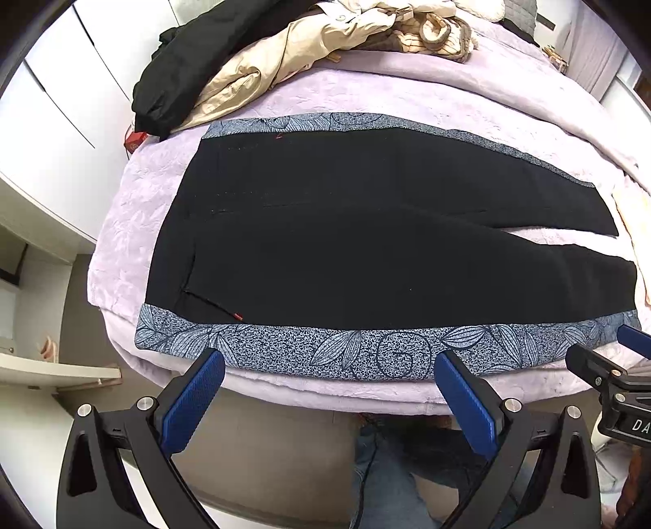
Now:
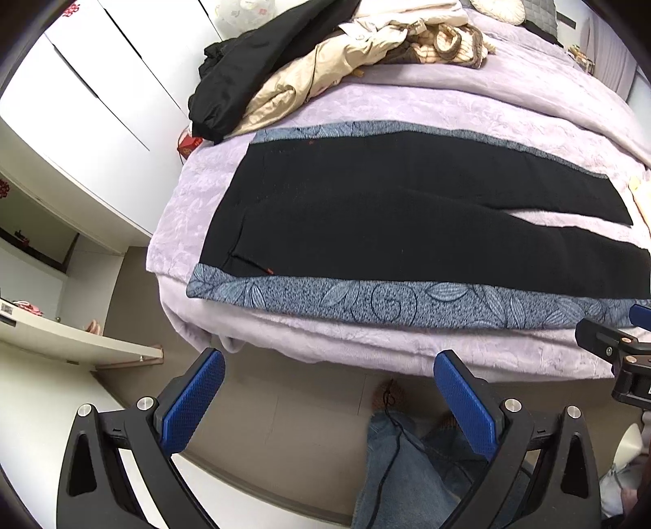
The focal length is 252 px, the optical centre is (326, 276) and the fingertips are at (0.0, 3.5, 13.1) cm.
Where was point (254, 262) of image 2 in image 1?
[214, 303]
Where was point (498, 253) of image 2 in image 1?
[511, 285]
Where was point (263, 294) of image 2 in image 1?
[233, 350]
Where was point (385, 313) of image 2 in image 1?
[393, 369]
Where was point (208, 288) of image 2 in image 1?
[161, 339]
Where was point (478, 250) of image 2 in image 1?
[492, 284]
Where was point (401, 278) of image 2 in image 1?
[406, 321]
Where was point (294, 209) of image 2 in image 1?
[262, 229]
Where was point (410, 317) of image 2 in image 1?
[424, 371]
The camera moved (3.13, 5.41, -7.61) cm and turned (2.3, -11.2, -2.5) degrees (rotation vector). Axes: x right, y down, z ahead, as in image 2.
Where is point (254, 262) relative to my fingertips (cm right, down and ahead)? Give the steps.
Match in image 1: (214, 303)
Lens distortion: small
With the camera's turn undone = (214, 303) rotated by (-2.3, 11.2, 2.5) degrees = (267, 308)
Parallax in y = 308 - 262 = 46 px
Pixels from centre = 308 - 276 = 32 px
Depth = (focal length * move down - pixels from centre * move ahead) / parallax = (252 * 5.41 - 32 * (-7.61)) / 46 = (1363.32 - (-243.52)) / 46 = 1606.84 / 46 = 34.9 cm
Right of the camera ~ -10.3 cm
Down from the camera ~ -2.0 cm
Offset = (right, down, depth) - fingertips = (-10.3, -2.0, 34.9) - (0.0, 3.5, 13.1) = (-10.3, -5.5, 21.8) cm
If I closed now, would that point be between the fingertips? no
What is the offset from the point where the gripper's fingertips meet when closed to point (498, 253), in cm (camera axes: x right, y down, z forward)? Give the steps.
Match in image 1: (511, 285)
Lens distortion: too large to triangulate
Estimated depth ~ 24.7 cm
Right of the camera ~ 20.5 cm
Down from the camera ~ -2.7 cm
Offset = (right, down, depth) - fingertips = (20.5, -2.7, 24.7) - (0.0, 3.5, 13.1) = (20.5, -6.2, 11.6) cm
If I closed now, would that point be between the fingertips? no
